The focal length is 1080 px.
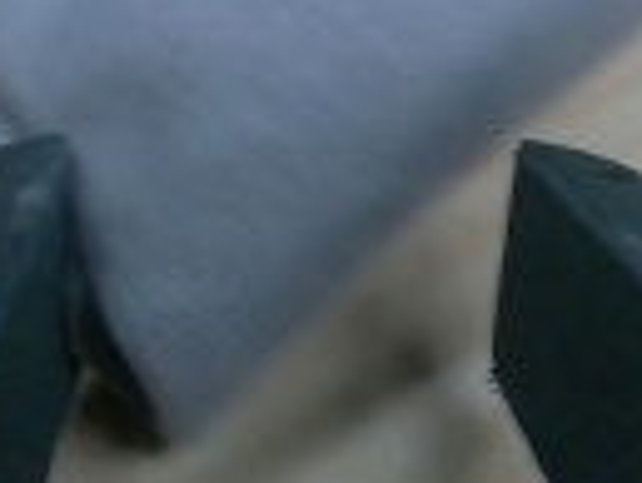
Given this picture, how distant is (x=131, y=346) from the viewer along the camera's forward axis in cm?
9.3

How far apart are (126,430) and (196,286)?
22 millimetres

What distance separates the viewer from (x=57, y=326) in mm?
88

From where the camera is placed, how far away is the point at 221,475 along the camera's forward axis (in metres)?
0.111

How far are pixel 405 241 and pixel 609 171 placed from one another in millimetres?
37

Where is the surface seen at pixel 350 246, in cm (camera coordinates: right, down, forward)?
(0.2, 0.0, 9.8)

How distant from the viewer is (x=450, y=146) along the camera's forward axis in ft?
0.325

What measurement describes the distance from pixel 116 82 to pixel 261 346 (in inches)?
1.09

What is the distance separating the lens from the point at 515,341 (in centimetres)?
9.6

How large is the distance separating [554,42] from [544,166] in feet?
0.048

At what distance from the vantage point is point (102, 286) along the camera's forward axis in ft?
0.306

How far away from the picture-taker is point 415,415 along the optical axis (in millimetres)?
116

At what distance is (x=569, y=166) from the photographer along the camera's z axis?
92 millimetres

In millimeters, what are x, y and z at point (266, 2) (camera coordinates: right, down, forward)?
(-5, -22, 97)

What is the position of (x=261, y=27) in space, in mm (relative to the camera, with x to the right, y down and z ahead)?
(-6, -19, 97)

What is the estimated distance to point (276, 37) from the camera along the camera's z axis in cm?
9.6

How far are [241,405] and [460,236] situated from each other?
33 mm
